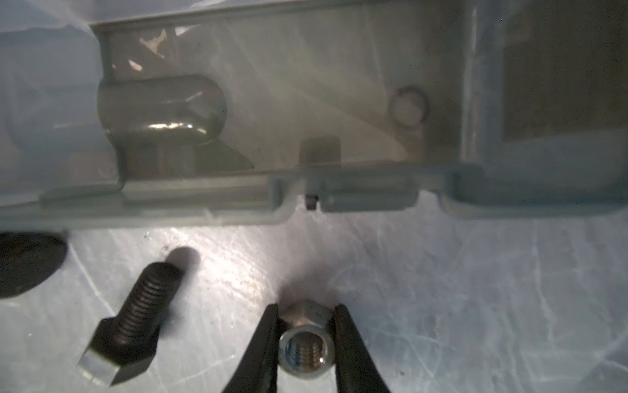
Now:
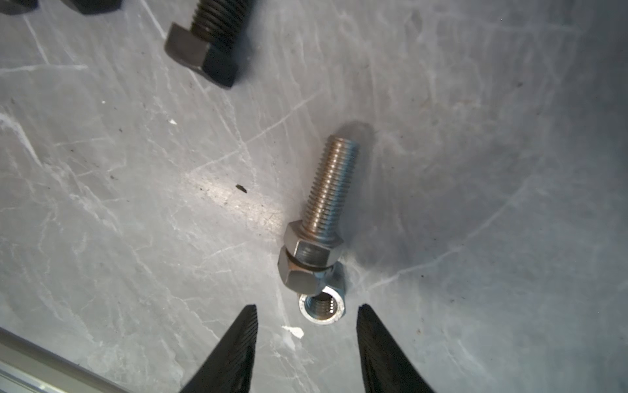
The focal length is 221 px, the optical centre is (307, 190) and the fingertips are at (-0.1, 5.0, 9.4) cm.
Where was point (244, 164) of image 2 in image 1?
out of view
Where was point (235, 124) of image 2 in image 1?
[156, 370]
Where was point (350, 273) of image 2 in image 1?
out of view
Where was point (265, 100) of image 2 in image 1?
[185, 356]
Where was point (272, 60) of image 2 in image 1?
[193, 327]
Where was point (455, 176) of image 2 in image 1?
out of view
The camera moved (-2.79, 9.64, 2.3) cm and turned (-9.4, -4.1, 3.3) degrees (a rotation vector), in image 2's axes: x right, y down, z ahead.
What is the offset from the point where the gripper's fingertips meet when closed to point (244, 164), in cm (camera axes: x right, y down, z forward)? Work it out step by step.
In image 1: out of view, so can't triangulate
Depth by eye ~ 10.8 cm
Right of the camera = (x - centre x) * depth / focal length = (244 - 307) * 10.8 / 221 = -3.1 cm
Down from the camera = (y - centre y) * depth / focal length = (164 - 190) * 10.8 / 221 = -1.3 cm
Offset = (right, down, depth) - fingertips = (-3.1, -1.3, 10.8) - (-0.1, 5.0, 9.4) = (-3.0, -6.3, 1.4) cm
If I closed now, would that point be between the fingertips? no
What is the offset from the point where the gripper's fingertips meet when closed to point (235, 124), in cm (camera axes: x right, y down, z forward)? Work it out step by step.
In image 1: (156, 370)
Lens distortion: small
With the camera's turn undone = (156, 370) rotated by (9.4, 4.1, -3.3) degrees = (200, 317)
Shift in y = 317 - 124 = 193 px
Pixels from centre = 317 - 190 = 127 px
Depth = (focal length * move down - pixels from centre * move ahead) / shift = (221 * 9.64 - 127 * 2.3) / 193 = (2130.44 - 292.1) / 193 = 1838.34 / 193 = 9.5 cm
Right of the camera = (x - centre x) * depth / focal length = (235 - 307) * 9.5 / 221 = -3.1 cm
Down from the camera = (y - centre y) * depth / focal length = (124 - 190) * 9.5 / 221 = -2.8 cm
Offset = (right, down, depth) - fingertips = (-3.1, -2.8, 9.5) - (-0.1, 5.0, 9.4) = (-3.0, -7.8, 0.1) cm
If I closed now, would that point be between the fingertips? no
